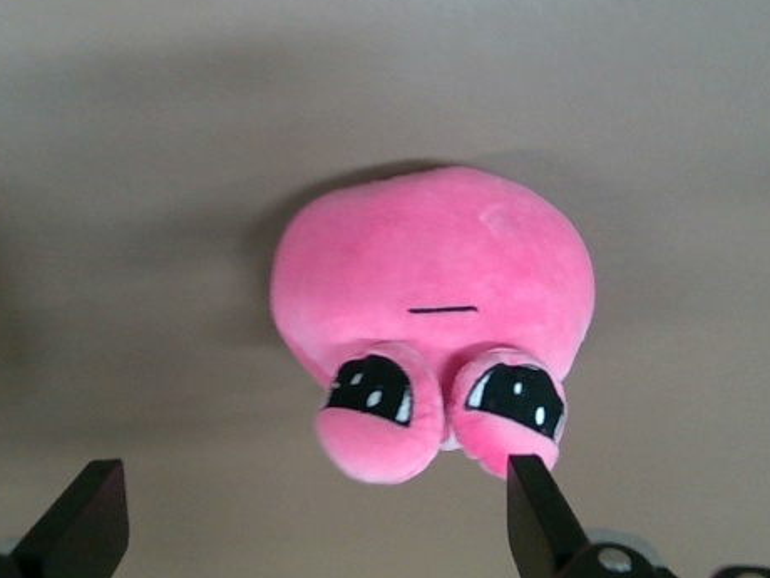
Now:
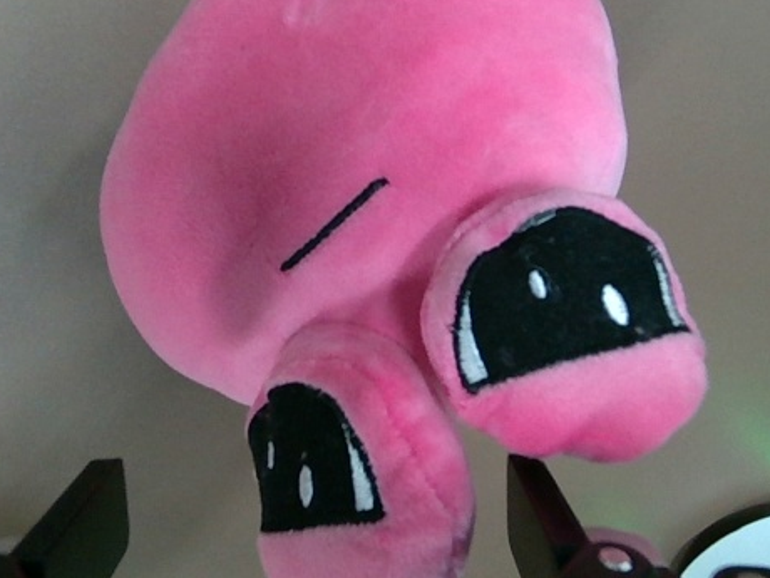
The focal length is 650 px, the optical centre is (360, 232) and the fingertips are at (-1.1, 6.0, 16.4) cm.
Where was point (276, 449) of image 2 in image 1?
[363, 377]
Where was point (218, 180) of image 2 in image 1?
[410, 254]
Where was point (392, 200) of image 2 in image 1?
[474, 319]
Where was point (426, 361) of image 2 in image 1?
[446, 389]
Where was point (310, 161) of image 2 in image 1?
[456, 279]
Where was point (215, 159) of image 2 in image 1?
[415, 246]
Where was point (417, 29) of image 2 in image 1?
[527, 262]
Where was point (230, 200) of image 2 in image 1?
[410, 266]
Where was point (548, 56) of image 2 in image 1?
[565, 313]
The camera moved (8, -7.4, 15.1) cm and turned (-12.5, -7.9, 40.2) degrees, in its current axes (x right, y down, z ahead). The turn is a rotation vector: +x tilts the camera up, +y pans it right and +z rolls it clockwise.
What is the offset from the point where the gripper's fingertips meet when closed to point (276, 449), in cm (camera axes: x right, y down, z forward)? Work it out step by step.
Match in image 1: (363, 377)
Lens distortion: small
Corrected for the turn = (363, 377) rotated by (12.5, 7.9, -40.2) degrees = (491, 179)
Parallax in y = 179 - 449 = -270 px
Pixels from centre = 179 - 232 = -53 px
Depth = (focal length · move down - pixels from centre · move ahead) / parallax = (650 · (-7.4) - (-53) · 15.1) / (-270) = (-4810 - (-800.3)) / (-270) = -4009.7 / (-270) = 14.9 cm
Right of the camera = (x - centre x) · depth / focal length = (276 - 360) · 14.9 / 650 = -1.9 cm
Down from the camera = (y - centre y) · depth / focal length = (449 - 232) · 14.9 / 650 = 5.0 cm
From the fingertips = (right, down, depth) - fingertips = (-1.9, 5.0, 14.9) - (-1.1, 6.0, 16.4) = (-0.8, -1.0, -1.5) cm
Between the fingers? maybe
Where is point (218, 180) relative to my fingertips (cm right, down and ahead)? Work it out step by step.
Match in image 1: (410, 254)
Lens distortion: small
Corrected for the turn = (410, 254) rotated by (12.5, 7.9, -40.2) degrees = (450, 51)
Parallax in x = 450 - 218 = 232 px
Pixels from centre = 450 - 360 = 90 px
Depth = (focal length · move right - pixels from centre · move ahead) / parallax = (650 · 8 - 90 · 15.1) / 232 = (5200 - 1359) / 232 = 3841 / 232 = 16.6 cm
Right of the camera = (x - centre x) · depth / focal length = (218 - 360) · 16.6 / 650 = -3.6 cm
Down from the camera = (y - centre y) · depth / focal length = (180 - 232) · 16.6 / 650 = -1.3 cm
From the fingertips = (right, down, depth) - fingertips = (-3.6, -1.3, 16.6) - (-1.1, 6.0, 16.4) = (-2.5, -7.3, 0.2) cm
Between the fingers? no
